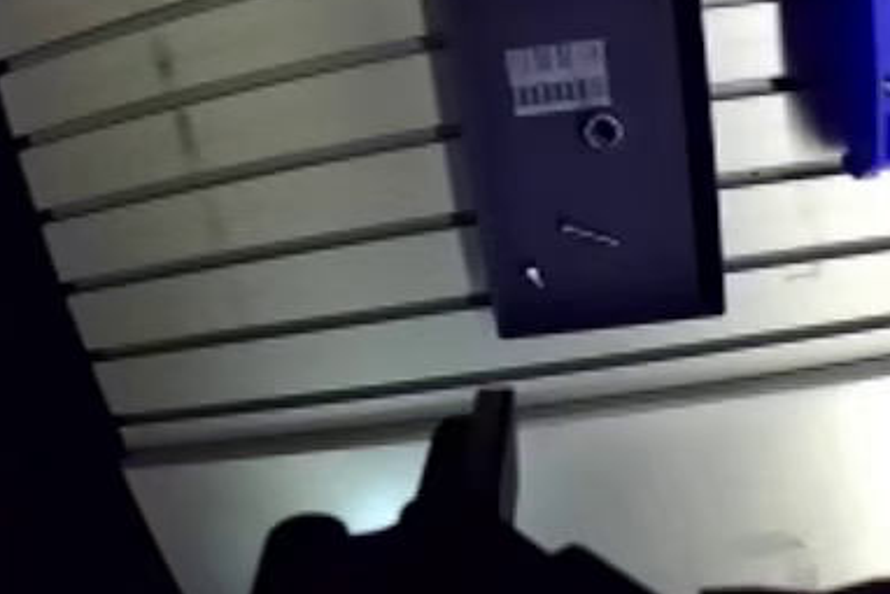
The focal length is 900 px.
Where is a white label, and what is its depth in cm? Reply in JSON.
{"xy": [557, 75], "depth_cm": 45.3}
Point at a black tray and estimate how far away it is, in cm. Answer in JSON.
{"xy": [679, 110], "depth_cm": 46.0}
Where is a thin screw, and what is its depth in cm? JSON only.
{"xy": [585, 231], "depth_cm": 48.5}
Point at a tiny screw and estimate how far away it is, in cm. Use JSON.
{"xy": [534, 280], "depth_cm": 49.6}
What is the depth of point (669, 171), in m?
0.474
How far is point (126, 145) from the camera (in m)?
0.475
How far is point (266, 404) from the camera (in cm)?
54.8
